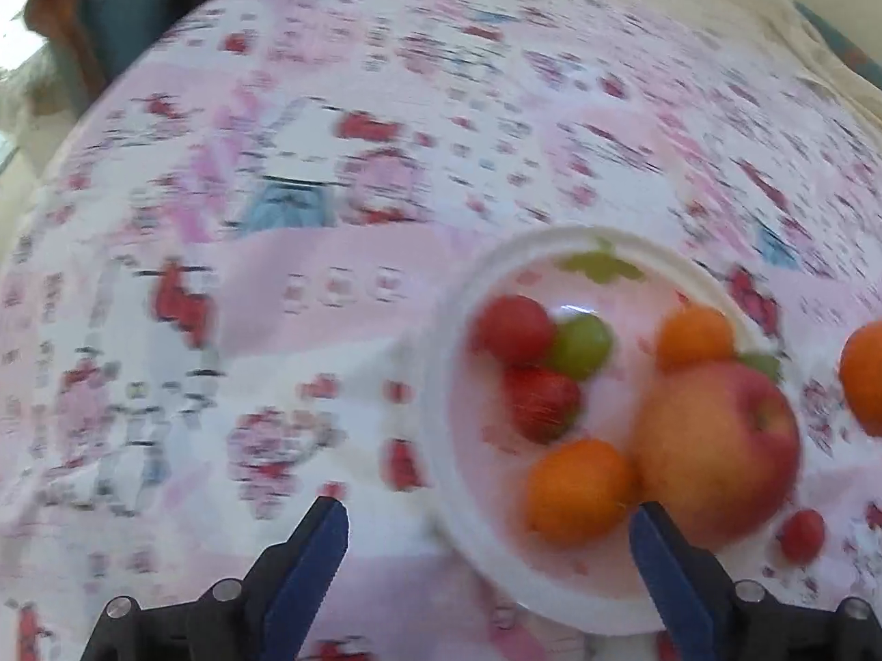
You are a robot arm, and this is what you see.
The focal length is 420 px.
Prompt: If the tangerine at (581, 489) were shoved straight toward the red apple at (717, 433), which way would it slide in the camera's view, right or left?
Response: Right.

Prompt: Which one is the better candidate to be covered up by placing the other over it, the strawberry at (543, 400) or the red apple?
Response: The strawberry.

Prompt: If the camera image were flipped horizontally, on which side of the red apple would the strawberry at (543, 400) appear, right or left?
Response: Right.

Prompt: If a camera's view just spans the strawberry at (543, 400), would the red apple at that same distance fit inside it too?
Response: No.

